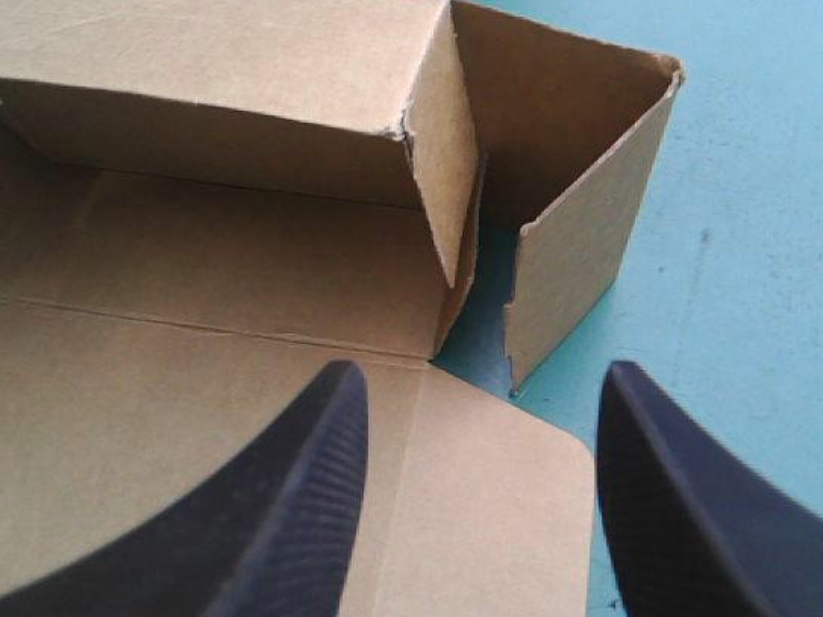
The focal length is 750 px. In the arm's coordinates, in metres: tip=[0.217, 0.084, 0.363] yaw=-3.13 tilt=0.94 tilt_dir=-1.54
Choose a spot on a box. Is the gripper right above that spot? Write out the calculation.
Box: at (590, 246)
Going straight down, the gripper lands at: (481, 607)
Offset right in the picture ≈ 0.052 m
Offset up in the picture ≈ 0.142 m
Picture right, in the arm's axes = (cos(yaw), sin(yaw)) = (cos(-3.13), sin(-3.13)) = (-1.000, -0.012)
Picture up, in the arm's axes = (-sin(yaw), cos(yaw)) = (0.012, -1.000)
Move = offset right × picture right + offset up × picture up = 0.052 × (-1.000, -0.012) + 0.142 × (0.012, -1.000) = (-0.050, -0.143) m
New position = tip + move = (0.217, 0.084) + (-0.050, -0.143) = (0.167, -0.059) m
Length of the move = √((-0.050)² + (-0.143)²) = 0.151 m
Lined up (within 0.02 m)? 0.151 ≥ 0.02, so no
